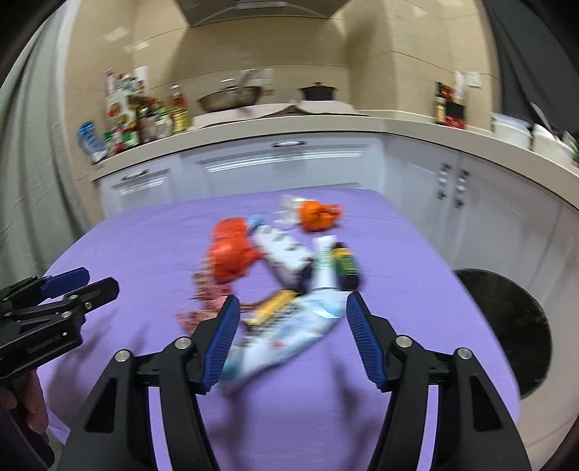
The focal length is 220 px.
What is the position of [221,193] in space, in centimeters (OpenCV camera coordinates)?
(-27.1, -19.2, 79.7)

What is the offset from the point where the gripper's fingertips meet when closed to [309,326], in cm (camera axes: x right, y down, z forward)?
(1.2, 3.0, 4.2)

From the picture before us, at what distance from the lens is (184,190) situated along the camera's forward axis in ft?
2.47

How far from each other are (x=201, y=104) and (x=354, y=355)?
1.09 meters

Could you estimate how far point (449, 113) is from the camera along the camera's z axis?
0.74m

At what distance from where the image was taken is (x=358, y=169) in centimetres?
86.2

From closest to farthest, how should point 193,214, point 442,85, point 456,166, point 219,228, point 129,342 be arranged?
point 129,342
point 219,228
point 193,214
point 456,166
point 442,85

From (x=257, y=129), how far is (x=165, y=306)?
0.67 metres

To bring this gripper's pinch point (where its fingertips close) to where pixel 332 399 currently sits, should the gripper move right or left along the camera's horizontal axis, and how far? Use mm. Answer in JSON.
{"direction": "right", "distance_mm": 26}

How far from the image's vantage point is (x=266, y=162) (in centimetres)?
77.4

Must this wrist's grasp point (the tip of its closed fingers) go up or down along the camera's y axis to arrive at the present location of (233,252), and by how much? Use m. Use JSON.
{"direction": "up", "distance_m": 0.028}

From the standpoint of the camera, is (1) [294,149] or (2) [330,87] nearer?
(1) [294,149]

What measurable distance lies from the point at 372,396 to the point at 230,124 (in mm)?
794

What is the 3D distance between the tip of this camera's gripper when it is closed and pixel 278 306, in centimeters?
5.6

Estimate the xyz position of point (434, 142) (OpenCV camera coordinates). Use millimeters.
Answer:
(439, -315, 535)

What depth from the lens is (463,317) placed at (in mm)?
168

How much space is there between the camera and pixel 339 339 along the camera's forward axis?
6.84 inches

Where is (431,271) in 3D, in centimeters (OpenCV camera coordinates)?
(16.9, 3.3, 23.2)

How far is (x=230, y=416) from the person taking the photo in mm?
118

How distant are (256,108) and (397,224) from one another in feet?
2.40

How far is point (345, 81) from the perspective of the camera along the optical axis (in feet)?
3.67

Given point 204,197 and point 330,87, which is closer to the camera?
point 204,197

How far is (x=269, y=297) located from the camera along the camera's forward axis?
0.22 m

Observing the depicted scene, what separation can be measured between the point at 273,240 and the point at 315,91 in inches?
38.00

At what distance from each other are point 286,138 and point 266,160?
10.7 centimetres

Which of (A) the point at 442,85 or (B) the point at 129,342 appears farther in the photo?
(A) the point at 442,85

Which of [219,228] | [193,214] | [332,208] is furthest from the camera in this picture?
[193,214]
